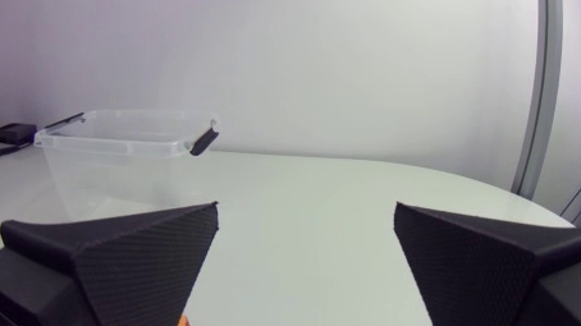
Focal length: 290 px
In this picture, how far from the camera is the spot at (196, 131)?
about 48.1 centimeters
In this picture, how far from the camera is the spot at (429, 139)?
about 78.0 centimeters
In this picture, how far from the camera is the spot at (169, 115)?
about 47.9 centimeters
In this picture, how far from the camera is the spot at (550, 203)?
about 82.8 centimeters
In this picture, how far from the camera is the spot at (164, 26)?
about 71.4 centimeters
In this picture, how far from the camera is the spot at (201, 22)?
about 70.6 centimeters
